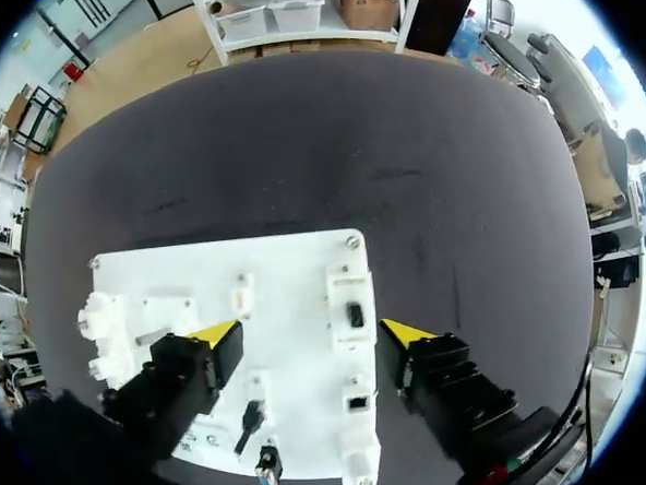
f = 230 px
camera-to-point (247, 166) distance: 187 mm
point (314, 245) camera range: 171 mm
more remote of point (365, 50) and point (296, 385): point (365, 50)
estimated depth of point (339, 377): 159 mm
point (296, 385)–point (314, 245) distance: 113 mm
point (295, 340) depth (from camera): 162 mm
